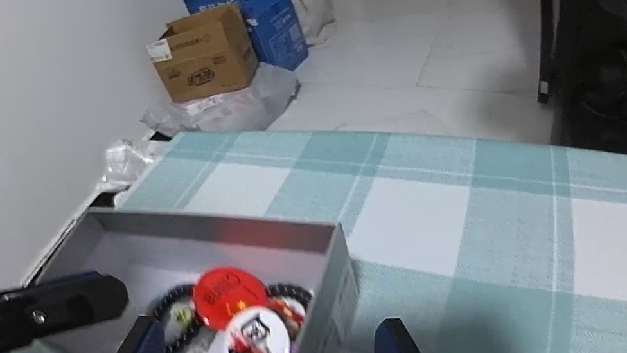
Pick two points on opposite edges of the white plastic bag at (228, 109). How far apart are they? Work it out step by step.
Physical span ~ 44.2 cm
Endpoints: (166, 135), (297, 81)
Span in the image = sqrt((297 - 166)**2 + (135 - 81)**2) = 142 px
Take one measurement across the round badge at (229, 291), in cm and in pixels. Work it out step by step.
Physical span ~ 3.9 cm
Endpoints: (196, 311), (254, 277)
Span in the image = sqrt((254 - 196)**2 + (311 - 277)**2) = 67 px
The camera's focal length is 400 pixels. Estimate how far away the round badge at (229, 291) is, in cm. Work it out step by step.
Distance = focal length * physical span / span in the image = 400 * 3.9 / 67 = 23.3 cm
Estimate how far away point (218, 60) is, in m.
1.059
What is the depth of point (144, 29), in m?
1.109
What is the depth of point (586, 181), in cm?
20.6
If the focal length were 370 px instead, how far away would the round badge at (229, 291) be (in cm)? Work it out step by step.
Distance = focal length * physical span / span in the image = 370 * 3.9 / 67 = 21.5 cm
